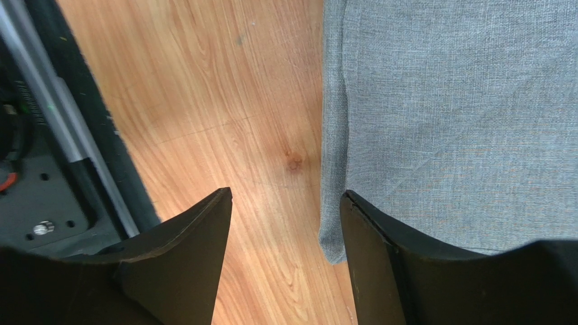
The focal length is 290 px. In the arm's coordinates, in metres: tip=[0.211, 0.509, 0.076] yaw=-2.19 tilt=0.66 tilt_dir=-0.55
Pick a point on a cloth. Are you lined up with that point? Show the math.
Cloth: pixel (461, 101)
Spot straight below the gripper: (290, 167)
Error right in the image ≈ 0.109 m
Error up in the image ≈ 0.045 m
Image right, in the arm's axes = (cos(yaw), sin(yaw)) = (cos(-2.19), sin(-2.19)) = (-0.580, -0.814)
Image up, in the arm's axes = (-sin(yaw), cos(yaw)) = (0.814, -0.580)
Move = error right × image right + error up × image up = 0.109 × (-0.580, -0.814) + 0.045 × (0.814, -0.580) = (-0.027, -0.115) m
Target = tip + move = (0.211, 0.509) + (-0.027, -0.115) = (0.184, 0.394) m
Length of the move = √((-0.027)² + (-0.115)²) = 0.118 m
Lined up (within 0.02 m)? 0.118 ≥ 0.02, so no
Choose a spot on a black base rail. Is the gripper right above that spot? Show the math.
Black base rail: pixel (40, 169)
Spot straight below the gripper: (290, 167)
Error right in the image ≈ -0.185 m
Error up in the image ≈ -0.002 m
Image right, in the arm's axes = (cos(yaw), sin(yaw)) = (cos(-2.19), sin(-2.19)) = (-0.580, -0.814)
Image up, in the arm's axes = (-sin(yaw), cos(yaw)) = (0.814, -0.580)
Move = error right × image right + error up × image up = -0.185 × (-0.580, -0.814) + (-0.002) × (0.814, -0.580) = (0.106, 0.152) m
Target = tip + move = (0.211, 0.509) + (0.106, 0.152) = (0.317, 0.661) m
Length of the move = √(0.106² + 0.152²) = 0.185 m
Lined up (within 0.02 m)? 0.185 ≥ 0.02, so no
